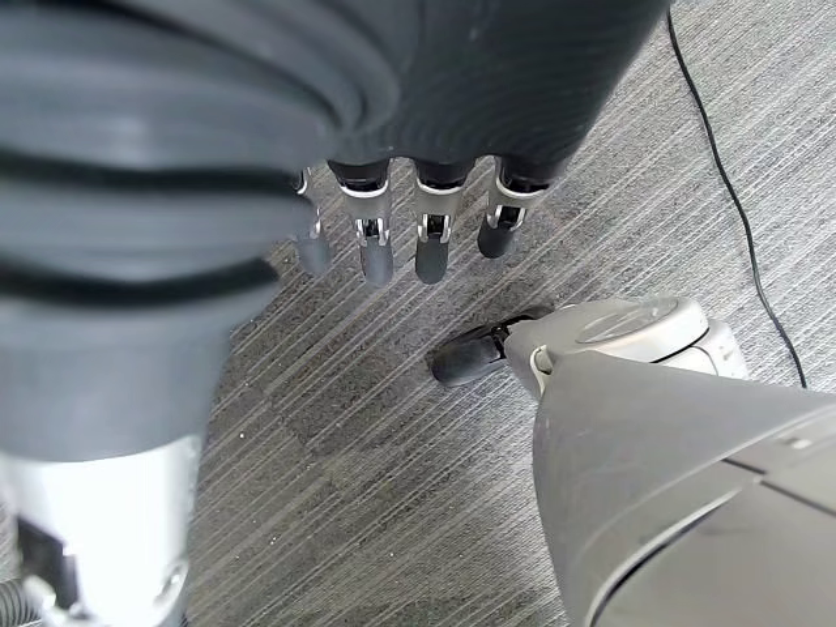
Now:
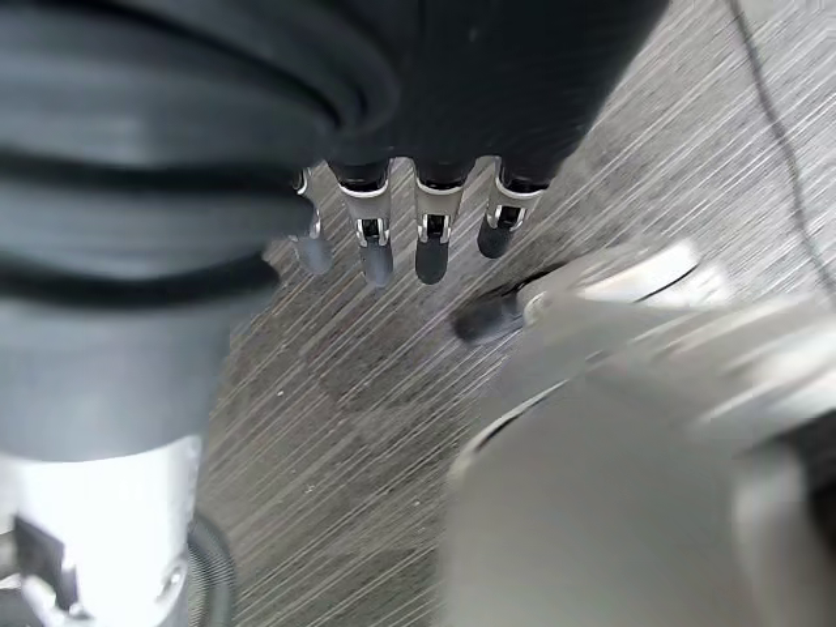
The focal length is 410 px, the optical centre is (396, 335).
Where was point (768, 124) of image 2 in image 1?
[721, 188]
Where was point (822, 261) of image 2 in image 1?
[774, 314]
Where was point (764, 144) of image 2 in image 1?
[719, 205]
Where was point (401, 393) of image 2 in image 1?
[376, 435]
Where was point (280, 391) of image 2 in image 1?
[241, 433]
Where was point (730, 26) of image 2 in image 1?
[687, 97]
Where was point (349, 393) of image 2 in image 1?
[319, 435]
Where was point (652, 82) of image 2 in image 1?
[617, 144]
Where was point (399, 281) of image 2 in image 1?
[375, 320]
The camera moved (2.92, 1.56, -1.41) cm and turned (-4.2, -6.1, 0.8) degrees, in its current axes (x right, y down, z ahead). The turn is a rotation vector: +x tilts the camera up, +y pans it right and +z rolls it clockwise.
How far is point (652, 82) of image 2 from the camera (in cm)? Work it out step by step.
In image 1: (617, 144)
Lens distortion: small
Without the rotation = (617, 144) rotated by (4.2, 6.1, -0.8) degrees = (684, 87)
Parallax in x = 684 − 652 = 32 px
Pixels from centre = 684 − 396 = 288 px
Depth = (focal length × move right − pixels from centre × move ahead) / parallax = (410 × 2.92 − 288 × (-1.41)) / 32 = (1197.2 − (-406.08)) / 32 = 1603.28 / 32 = 50.1 cm
